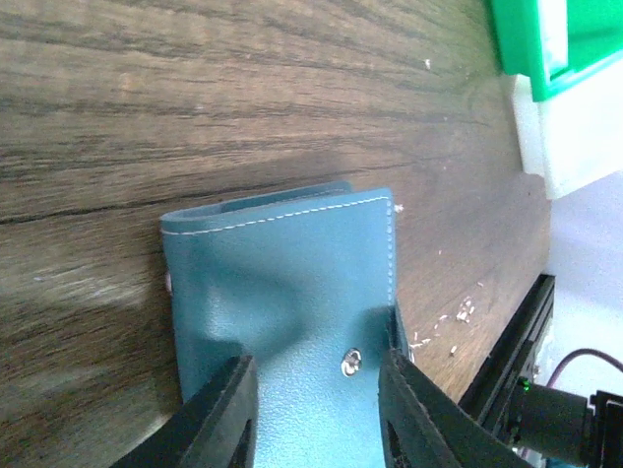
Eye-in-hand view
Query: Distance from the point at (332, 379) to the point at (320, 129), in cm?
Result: approximately 8.1 centimeters
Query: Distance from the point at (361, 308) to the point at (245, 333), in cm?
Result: approximately 4.2 centimeters
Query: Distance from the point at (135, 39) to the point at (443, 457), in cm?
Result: approximately 9.7 centimeters
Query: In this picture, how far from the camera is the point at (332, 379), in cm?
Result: approximately 11.4 centimeters
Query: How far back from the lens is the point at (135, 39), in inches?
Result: approximately 3.3 inches
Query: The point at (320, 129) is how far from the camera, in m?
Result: approximately 0.133 meters
